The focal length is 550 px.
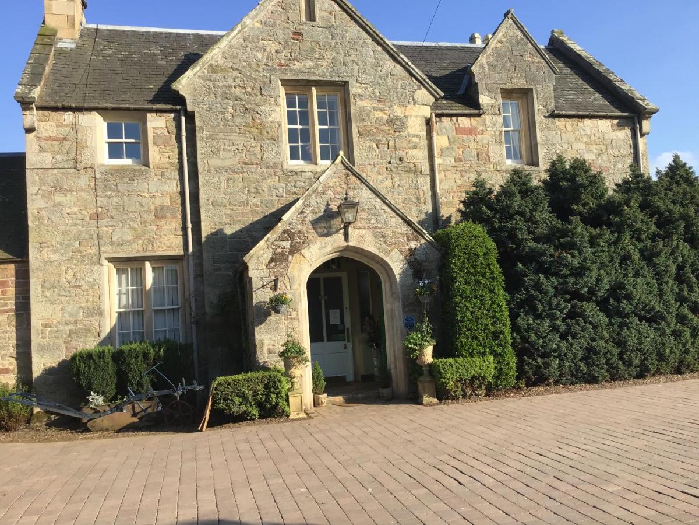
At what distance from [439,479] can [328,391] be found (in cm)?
638

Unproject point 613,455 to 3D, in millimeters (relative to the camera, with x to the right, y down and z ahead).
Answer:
(3054, 2225, 6410)

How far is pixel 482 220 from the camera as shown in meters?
12.3

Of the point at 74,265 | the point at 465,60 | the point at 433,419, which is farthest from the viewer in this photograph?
the point at 465,60

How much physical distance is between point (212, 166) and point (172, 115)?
58.2 inches

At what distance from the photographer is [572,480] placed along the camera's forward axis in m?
5.60

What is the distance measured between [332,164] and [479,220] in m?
3.70

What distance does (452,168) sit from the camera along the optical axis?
13.8 m

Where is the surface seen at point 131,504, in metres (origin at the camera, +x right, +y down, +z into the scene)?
(-2.25, 2.49, 5.71)

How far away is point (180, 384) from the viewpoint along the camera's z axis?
1093cm

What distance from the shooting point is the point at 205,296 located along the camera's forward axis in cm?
1202

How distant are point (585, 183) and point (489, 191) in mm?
2159

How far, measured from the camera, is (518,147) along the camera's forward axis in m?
14.6

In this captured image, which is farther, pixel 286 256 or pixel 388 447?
pixel 286 256

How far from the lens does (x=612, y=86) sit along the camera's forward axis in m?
15.5

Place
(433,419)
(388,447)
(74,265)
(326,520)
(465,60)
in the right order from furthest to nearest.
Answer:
(465,60)
(74,265)
(433,419)
(388,447)
(326,520)

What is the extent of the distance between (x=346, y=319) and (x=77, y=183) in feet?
22.2

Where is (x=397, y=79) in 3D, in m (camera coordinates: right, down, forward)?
(1.16, -4.41, 13.39)

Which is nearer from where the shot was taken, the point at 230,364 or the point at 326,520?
the point at 326,520

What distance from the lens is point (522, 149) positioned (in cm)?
1457

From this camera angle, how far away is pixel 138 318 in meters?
12.2

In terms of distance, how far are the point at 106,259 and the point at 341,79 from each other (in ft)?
22.0
